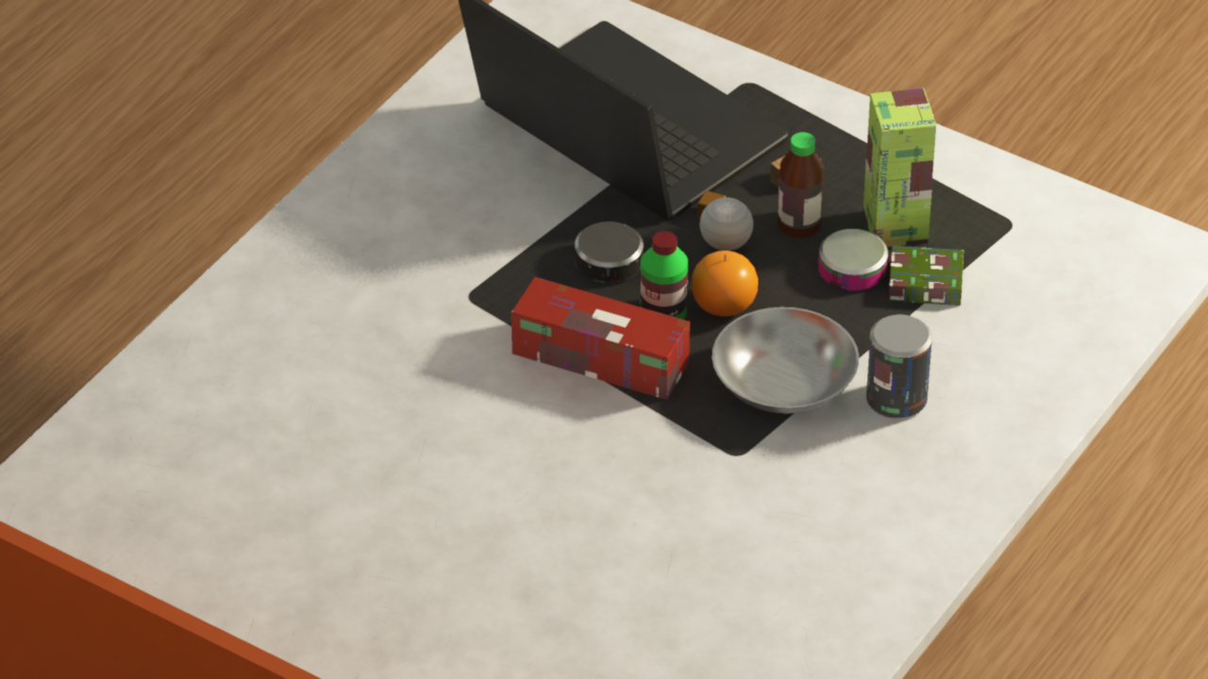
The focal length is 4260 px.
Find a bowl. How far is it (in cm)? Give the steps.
Position in the image: (785, 359)
Edge pixels: (713, 360), (858, 360)
Size in the image = 858 − 713 = 145 px
Physical size ≈ 17.6 cm
Depth = focal length × physical size ÷ size in the image = 4260 × 17.6 ÷ 145 = 517.1 cm
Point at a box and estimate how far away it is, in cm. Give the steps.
Position in the image: (899, 167)
Edge pixels: (865, 165), (932, 169)
Size in the image = √((932 − 865)² + (169 − 165)²) = 67 px
Physical size ≈ 8.6 cm
Depth = focal length × physical size ÷ size in the image = 4260 × 8.6 ÷ 67 = 546.8 cm
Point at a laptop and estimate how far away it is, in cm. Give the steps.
Position in the image: (612, 118)
Edge pixels: (462, 13), (731, 178)
Size in the image = √((731 − 462)² + (178 − 13)²) = 316 px
Physical size ≈ 40.2 cm
Depth = focal length × physical size ÷ size in the image = 4260 × 40.2 ÷ 316 = 541.9 cm
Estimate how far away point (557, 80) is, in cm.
534.4
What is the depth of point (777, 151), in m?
5.483
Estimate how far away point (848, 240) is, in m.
5.305
